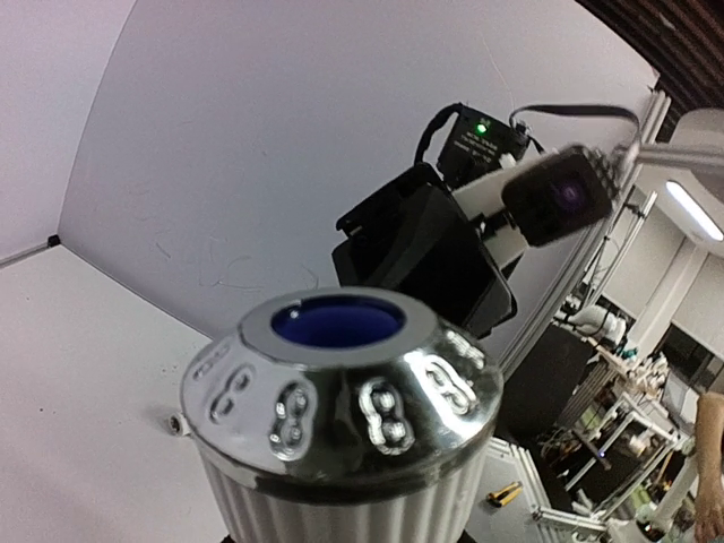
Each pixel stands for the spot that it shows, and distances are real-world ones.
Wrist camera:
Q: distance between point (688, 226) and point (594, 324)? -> About 11.0 feet
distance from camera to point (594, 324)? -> About 5.6 feet
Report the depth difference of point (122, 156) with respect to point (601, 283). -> About -5.1 feet
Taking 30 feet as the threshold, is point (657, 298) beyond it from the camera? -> No
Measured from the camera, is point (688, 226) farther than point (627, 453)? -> Yes
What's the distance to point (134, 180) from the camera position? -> About 2.3 feet
